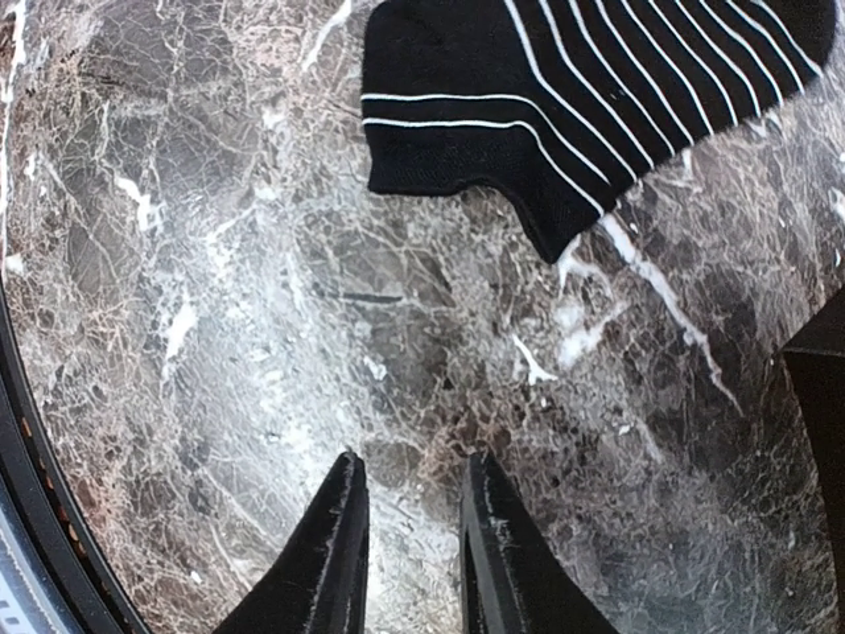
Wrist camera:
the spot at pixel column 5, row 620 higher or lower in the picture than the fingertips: Lower.
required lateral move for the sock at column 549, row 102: Right.
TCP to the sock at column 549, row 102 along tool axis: 0.093 m.
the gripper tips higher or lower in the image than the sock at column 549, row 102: Lower.
